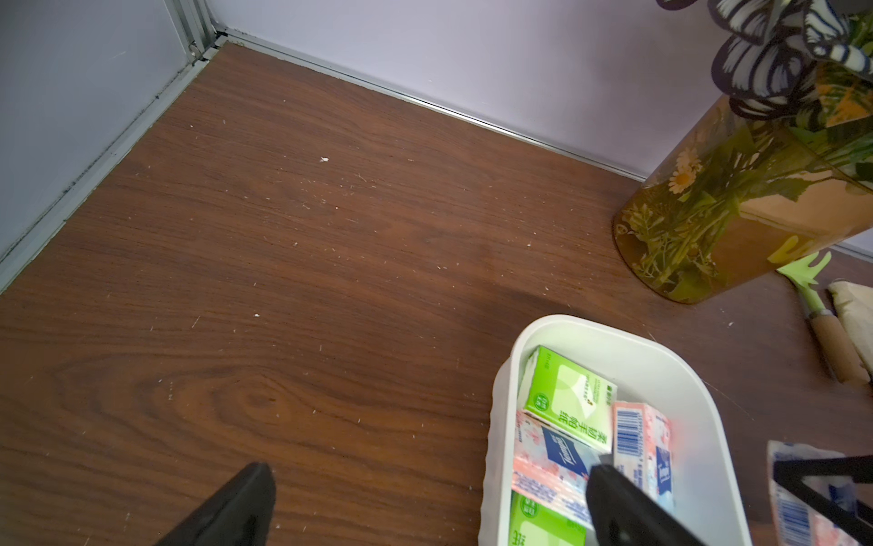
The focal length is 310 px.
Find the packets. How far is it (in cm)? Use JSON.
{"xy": [567, 392], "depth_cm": 24.2}
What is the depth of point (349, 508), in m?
0.206
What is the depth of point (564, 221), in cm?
38.0
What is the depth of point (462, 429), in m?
0.244
